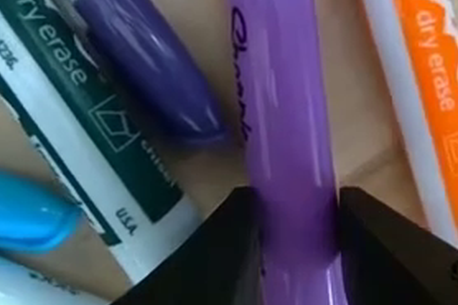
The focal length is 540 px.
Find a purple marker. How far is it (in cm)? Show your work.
Position in the image: (282, 188)
Edge pixels: (238, 107), (325, 97)
Size in pixels = √((325 - 238)² + (107 - 97)²) = 88 px
Actual size ≈ 1.6 cm
Depth = focal length × actual size / size in pixels = 540 × 1.6 / 88 = 9.8 cm
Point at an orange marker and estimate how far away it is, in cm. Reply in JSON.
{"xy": [425, 79], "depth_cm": 10.0}
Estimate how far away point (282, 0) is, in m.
0.092
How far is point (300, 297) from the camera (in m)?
0.097
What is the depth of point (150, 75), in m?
0.096
